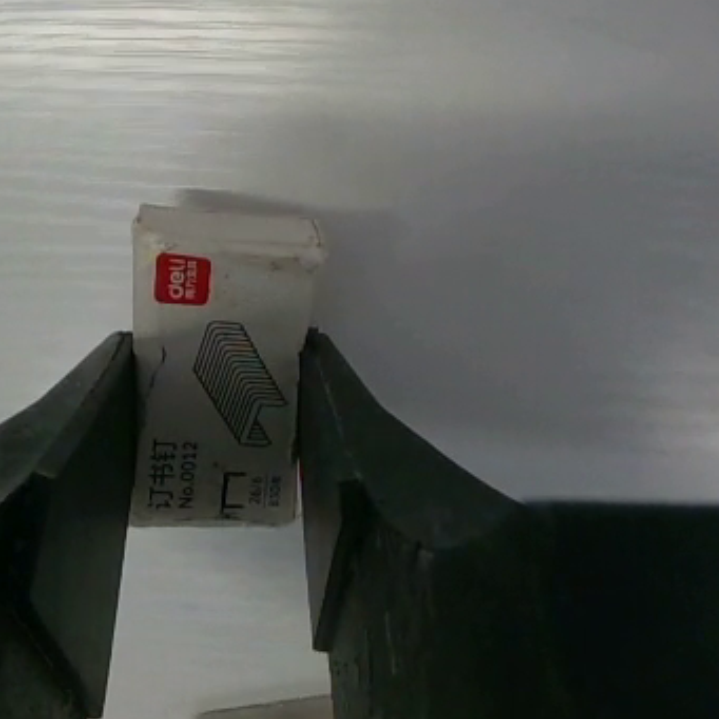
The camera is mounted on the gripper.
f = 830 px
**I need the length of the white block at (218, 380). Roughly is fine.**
It measures roughly 5 centimetres.

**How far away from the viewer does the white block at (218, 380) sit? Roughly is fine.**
I'd say 13 centimetres.

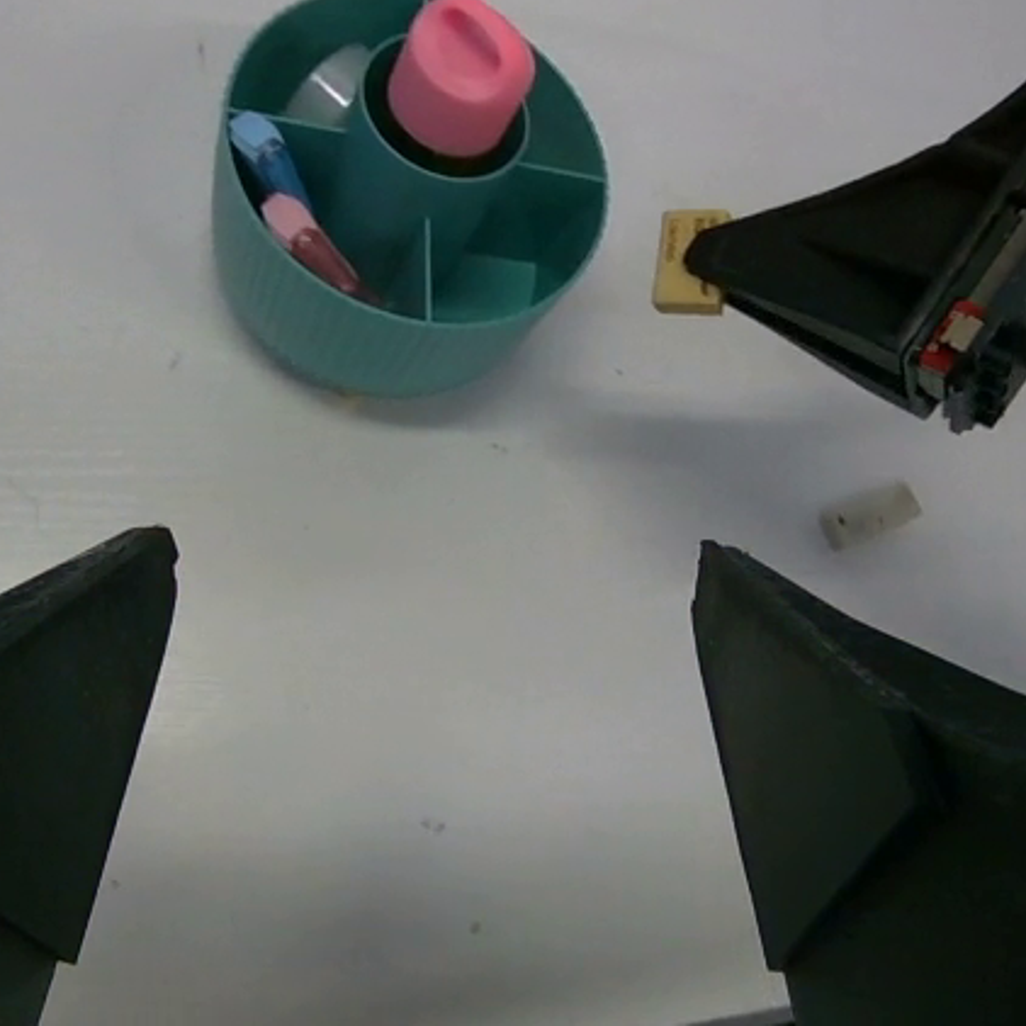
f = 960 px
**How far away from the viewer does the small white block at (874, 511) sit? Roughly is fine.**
I'd say 47 centimetres.

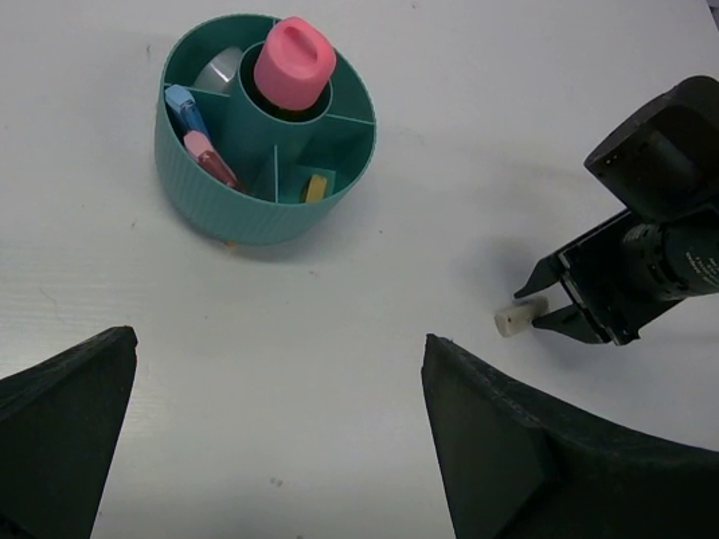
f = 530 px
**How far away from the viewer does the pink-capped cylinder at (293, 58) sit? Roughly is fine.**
I'd say 29 centimetres.

